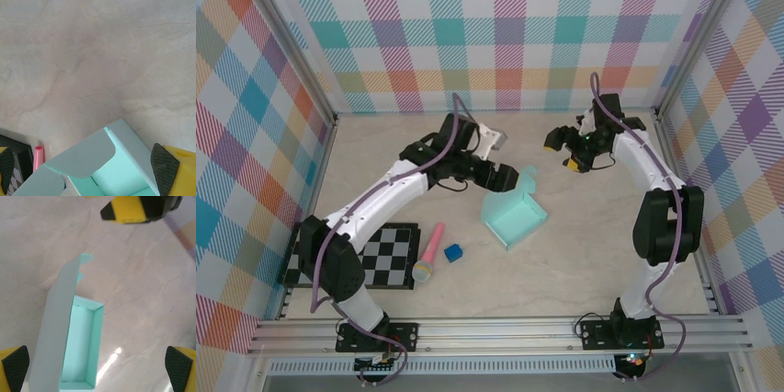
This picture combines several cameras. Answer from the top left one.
Along the approach axis only, how far from the fingertips to the box near (117, 169)?
Estimated 13.2 centimetres.
left or right for the box near (117, 169)
Right, no doubt.
In the wrist camera image, does the gripper need to move up or down to point straight at the box near (117, 169)?
The gripper should go down.
